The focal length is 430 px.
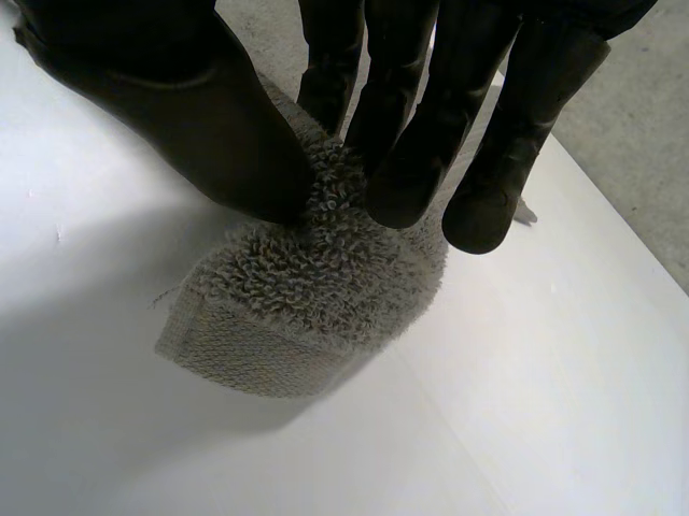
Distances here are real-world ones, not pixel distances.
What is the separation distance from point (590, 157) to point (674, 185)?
0.10 metres

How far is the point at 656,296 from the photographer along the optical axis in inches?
18.22

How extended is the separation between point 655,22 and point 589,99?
0.10m

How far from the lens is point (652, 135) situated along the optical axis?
0.54 metres

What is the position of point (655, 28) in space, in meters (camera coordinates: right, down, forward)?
(0.382, -0.275, 0.511)

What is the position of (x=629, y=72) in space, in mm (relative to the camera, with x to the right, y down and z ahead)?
(370, -234, 538)

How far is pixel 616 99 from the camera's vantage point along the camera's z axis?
1.819ft

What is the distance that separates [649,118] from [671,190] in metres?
0.10

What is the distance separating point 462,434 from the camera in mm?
205

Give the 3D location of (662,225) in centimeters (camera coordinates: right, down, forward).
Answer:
(43.1, -3.9, 56.3)

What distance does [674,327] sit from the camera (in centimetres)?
43.6

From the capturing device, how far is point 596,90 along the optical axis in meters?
0.56

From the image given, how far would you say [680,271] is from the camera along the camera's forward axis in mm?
565

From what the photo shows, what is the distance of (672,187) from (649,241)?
7.6 centimetres

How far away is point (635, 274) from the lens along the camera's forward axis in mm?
467

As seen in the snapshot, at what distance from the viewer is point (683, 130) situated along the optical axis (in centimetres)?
52.2
